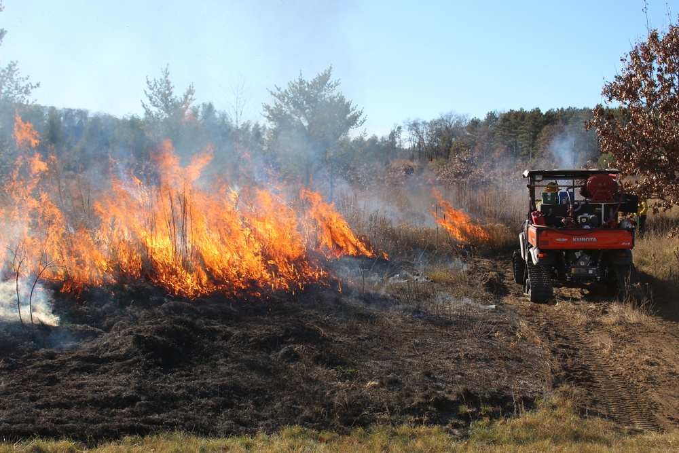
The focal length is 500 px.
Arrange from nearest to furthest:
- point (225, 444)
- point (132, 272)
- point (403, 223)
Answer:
point (225, 444) < point (132, 272) < point (403, 223)

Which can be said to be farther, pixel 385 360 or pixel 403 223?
pixel 403 223

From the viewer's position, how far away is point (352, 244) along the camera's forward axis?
42.9 feet

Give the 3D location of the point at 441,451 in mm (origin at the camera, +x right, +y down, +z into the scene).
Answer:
(879, 1939, 4324)

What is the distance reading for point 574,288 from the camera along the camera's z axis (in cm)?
1091

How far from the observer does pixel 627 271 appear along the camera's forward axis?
29.8 feet

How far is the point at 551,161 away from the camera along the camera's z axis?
85.0ft

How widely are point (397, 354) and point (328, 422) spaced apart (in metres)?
2.11

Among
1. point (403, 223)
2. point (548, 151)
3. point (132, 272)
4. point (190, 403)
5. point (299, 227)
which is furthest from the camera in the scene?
point (548, 151)

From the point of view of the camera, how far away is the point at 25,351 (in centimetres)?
616

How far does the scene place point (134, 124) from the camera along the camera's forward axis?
20.2 m

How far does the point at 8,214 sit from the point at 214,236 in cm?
452

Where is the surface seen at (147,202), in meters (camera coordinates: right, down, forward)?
(-4.65, -0.59, 12.14)

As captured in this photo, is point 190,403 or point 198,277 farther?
point 198,277

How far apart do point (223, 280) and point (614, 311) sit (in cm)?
702

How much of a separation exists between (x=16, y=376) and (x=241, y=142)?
15.9m

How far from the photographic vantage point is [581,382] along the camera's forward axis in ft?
19.7

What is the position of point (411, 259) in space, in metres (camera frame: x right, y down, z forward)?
(2.01, 0.92, 13.96)

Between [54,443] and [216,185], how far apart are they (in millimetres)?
9397

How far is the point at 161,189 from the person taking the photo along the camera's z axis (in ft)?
37.9

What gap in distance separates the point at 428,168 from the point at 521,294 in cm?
2016

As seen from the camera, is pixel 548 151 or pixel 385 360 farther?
pixel 548 151

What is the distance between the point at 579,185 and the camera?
10305 millimetres
